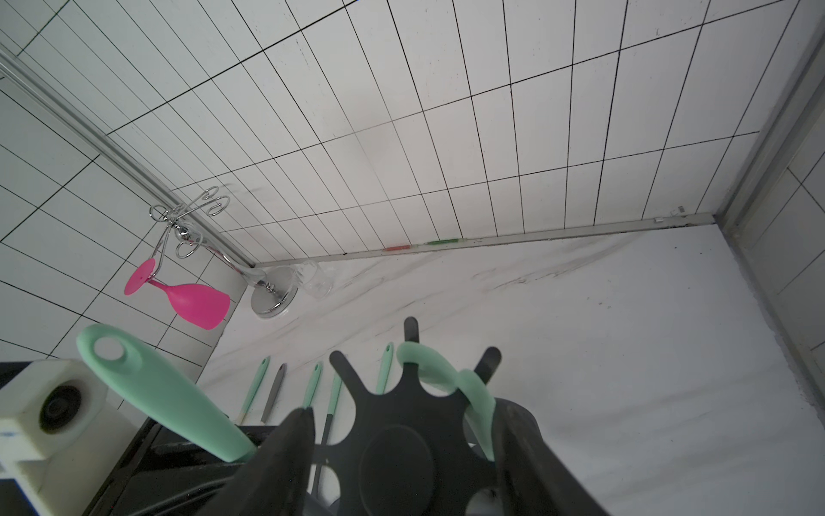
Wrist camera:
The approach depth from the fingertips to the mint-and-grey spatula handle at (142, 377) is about 3.1 centimeters.
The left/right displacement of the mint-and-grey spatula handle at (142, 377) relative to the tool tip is 11.9 centimeters to the left.
